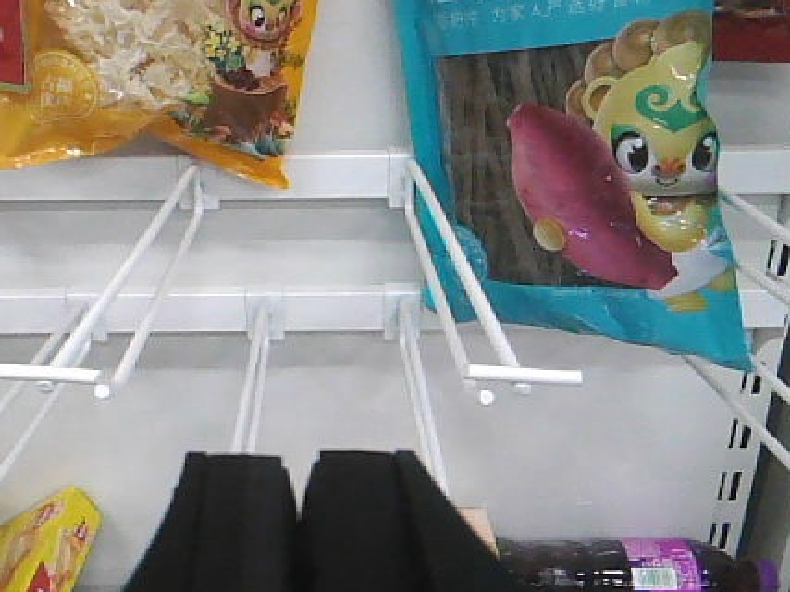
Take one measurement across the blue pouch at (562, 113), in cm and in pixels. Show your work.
True size ≈ 17.0 cm
Endpoints: (411, 125), (702, 103)
Size in pixels = √((702 − 411)² + (125 − 103)²) = 292 px
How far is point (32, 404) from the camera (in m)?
0.684
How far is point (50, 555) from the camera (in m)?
0.639
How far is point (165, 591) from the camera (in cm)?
8.9
